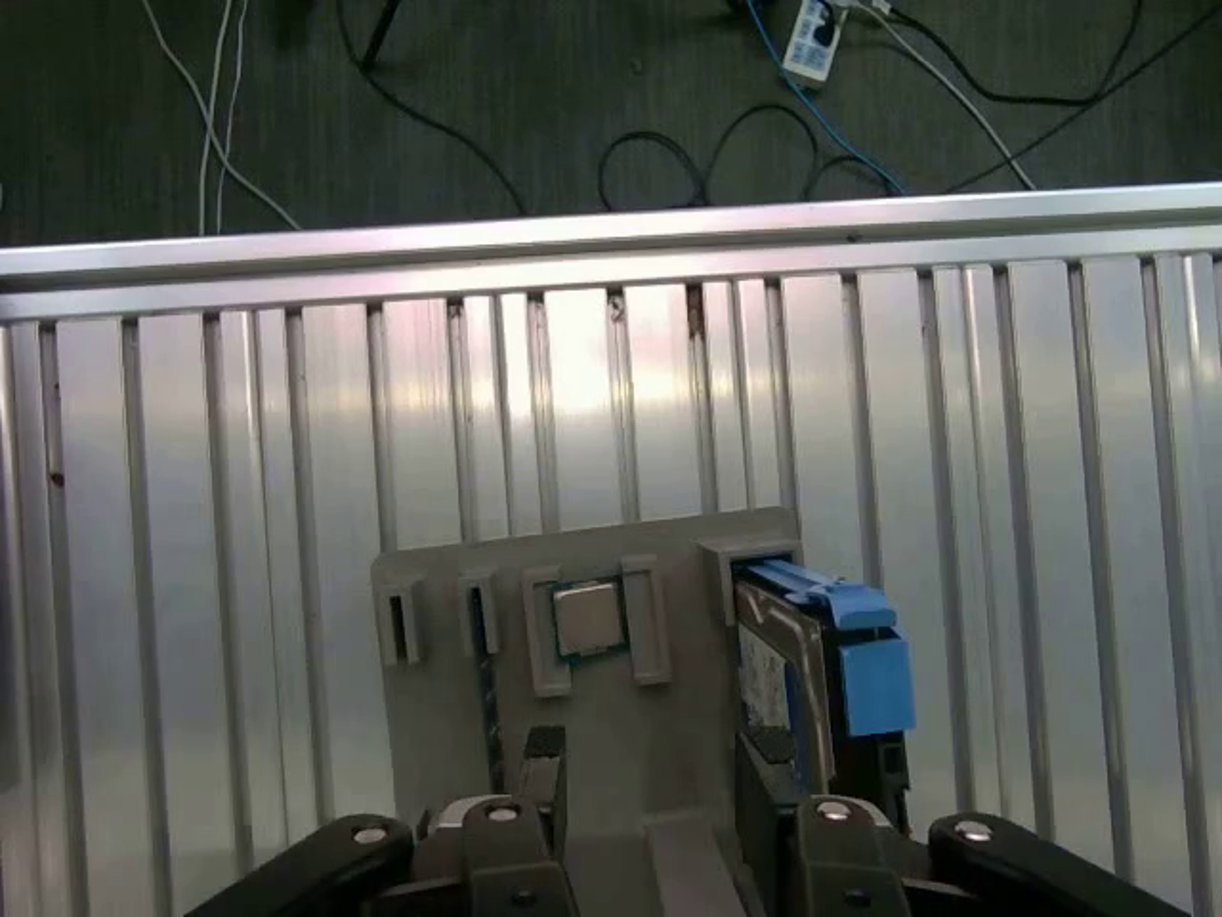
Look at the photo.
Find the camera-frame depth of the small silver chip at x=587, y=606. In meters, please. About 0.357m
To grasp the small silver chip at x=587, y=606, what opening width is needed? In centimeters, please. About 3.0cm
